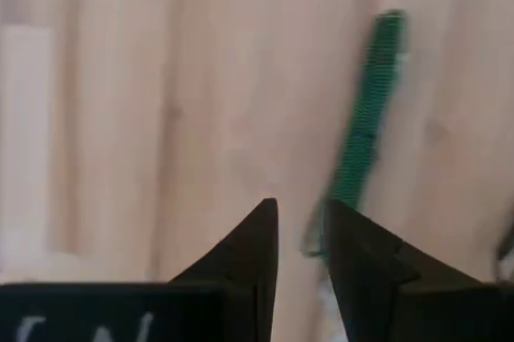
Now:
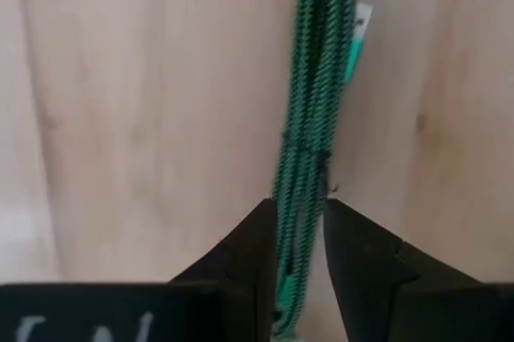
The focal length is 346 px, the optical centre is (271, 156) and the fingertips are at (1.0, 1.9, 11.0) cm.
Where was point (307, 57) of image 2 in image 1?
[364, 81]
